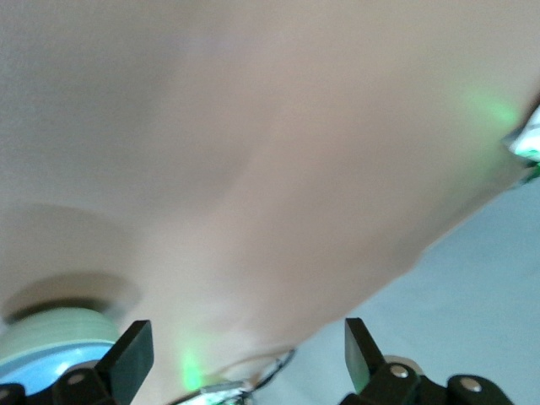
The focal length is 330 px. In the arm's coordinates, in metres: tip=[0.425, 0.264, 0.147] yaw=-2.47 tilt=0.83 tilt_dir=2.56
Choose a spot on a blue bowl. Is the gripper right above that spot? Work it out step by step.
Blue bowl: pixel (34, 368)
Going straight down, the gripper lands at: (190, 137)
Gap right in the image ~ -0.193 m
Gap up in the image ~ -0.166 m
Image right, in the arm's axes = (cos(yaw), sin(yaw)) = (cos(-2.47), sin(-2.47)) = (-0.783, -0.622)
Image up, in the arm's axes = (-sin(yaw), cos(yaw)) = (0.622, -0.783)
Move = gap right * image right + gap up * image up = -0.193 * (-0.783, -0.622) + (-0.166) * (0.622, -0.783) = (0.048, 0.250) m
New position = tip + move = (0.425, 0.264) + (0.048, 0.250) = (0.473, 0.514) m
Distance to move = sqrt(0.048**2 + 0.250**2) = 0.255 m
Lined up (within 0.02 m)? 0.255 >= 0.02, so no
